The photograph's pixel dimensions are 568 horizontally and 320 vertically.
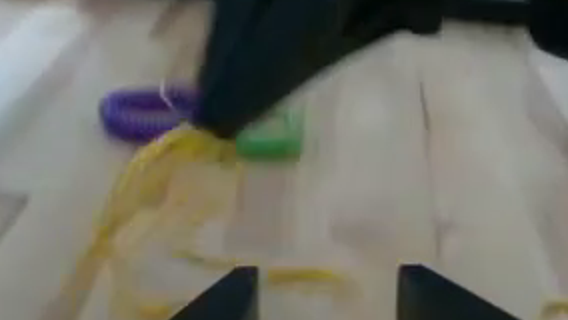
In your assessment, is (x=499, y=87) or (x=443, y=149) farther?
(x=499, y=87)

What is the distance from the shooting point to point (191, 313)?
0.084 meters

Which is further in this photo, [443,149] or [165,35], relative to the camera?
[165,35]

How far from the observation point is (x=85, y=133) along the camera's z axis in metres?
0.330

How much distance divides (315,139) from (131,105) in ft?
0.325

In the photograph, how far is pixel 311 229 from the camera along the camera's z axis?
275mm

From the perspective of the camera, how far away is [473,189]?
1.018 ft

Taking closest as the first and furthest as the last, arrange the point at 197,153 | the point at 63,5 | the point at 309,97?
the point at 197,153 < the point at 309,97 < the point at 63,5

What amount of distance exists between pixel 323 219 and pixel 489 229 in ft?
0.238

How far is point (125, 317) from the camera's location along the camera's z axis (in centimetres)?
22.5

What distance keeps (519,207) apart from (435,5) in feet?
0.500

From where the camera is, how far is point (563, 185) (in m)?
0.318

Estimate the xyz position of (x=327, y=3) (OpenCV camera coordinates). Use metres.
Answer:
(0.009, -0.034, 0.140)

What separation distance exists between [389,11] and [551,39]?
4.9 centimetres

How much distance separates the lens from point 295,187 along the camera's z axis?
0.986 feet

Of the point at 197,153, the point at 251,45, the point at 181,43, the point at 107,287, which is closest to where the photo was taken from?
the point at 251,45

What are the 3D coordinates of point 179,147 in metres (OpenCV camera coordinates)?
(-0.053, -0.006, 0.323)

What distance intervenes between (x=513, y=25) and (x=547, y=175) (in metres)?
0.219

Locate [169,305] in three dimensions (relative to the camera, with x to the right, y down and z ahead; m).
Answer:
(-0.042, 0.052, 0.232)

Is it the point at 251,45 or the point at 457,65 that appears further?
the point at 457,65

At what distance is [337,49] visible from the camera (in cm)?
15.3

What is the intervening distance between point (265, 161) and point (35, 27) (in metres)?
0.223

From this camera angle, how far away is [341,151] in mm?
332
